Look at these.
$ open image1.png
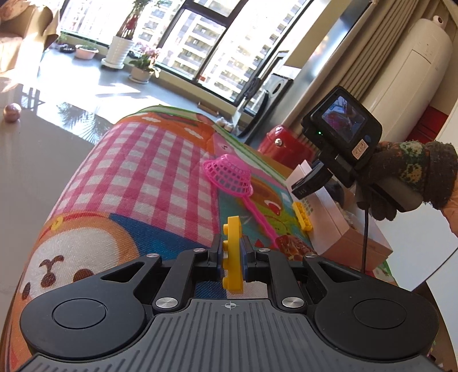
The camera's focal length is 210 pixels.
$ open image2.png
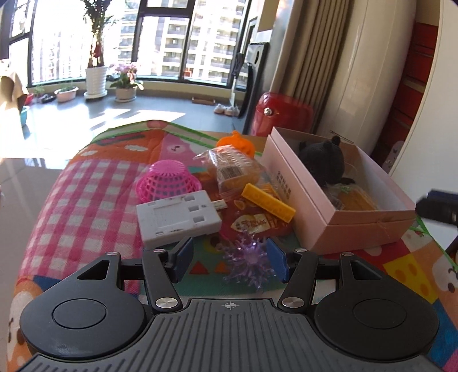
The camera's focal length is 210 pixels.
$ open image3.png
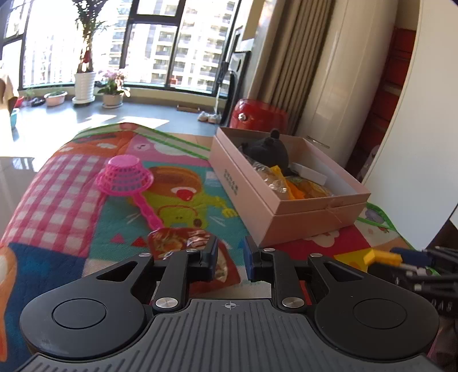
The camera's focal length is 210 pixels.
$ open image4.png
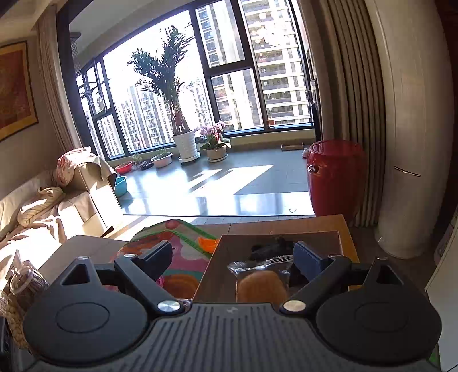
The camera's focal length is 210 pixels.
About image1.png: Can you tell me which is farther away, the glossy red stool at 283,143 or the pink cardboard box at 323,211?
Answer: The glossy red stool is deeper.
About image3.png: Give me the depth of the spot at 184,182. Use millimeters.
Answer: That's 311 mm.
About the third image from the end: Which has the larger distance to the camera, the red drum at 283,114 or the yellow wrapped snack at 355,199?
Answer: It would be the red drum.
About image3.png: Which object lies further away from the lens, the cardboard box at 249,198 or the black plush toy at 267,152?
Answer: The black plush toy is the farther one.
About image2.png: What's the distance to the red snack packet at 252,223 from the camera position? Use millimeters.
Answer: Close to 225 mm.
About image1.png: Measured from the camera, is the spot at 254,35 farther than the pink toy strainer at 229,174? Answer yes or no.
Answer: Yes.
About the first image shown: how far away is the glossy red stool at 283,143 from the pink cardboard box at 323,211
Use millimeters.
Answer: Estimated: 698 mm.
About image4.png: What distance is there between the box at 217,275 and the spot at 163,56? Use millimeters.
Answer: Approximately 3146 mm.
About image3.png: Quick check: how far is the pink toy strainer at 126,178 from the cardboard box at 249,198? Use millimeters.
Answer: Around 159 mm.
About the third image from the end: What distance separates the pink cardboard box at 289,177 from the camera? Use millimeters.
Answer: It's roughly 264 mm from the lens.
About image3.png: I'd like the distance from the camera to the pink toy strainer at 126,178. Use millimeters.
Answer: The depth is 255 mm.
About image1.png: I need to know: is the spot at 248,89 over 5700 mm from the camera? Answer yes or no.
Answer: No.
